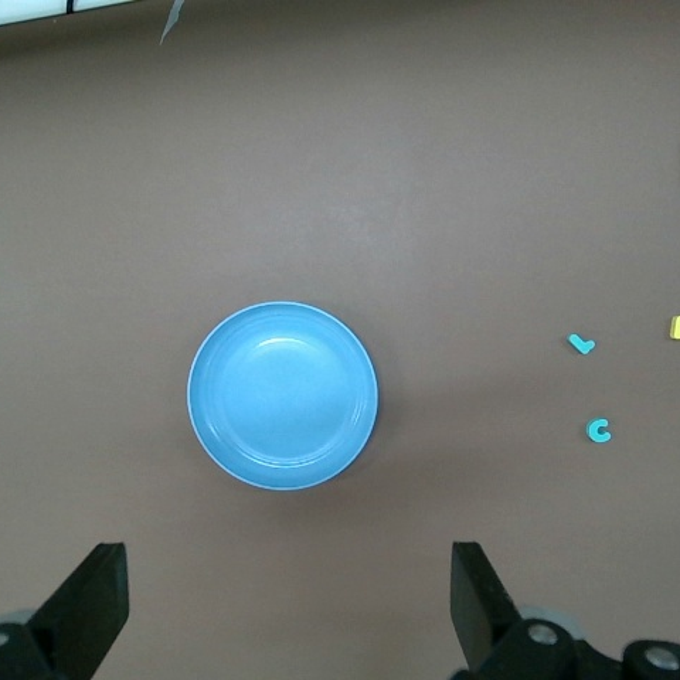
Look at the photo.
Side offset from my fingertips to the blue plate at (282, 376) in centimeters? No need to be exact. left by 4 centimeters
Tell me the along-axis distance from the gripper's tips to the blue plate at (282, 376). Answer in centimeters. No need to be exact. approx. 42 centimeters
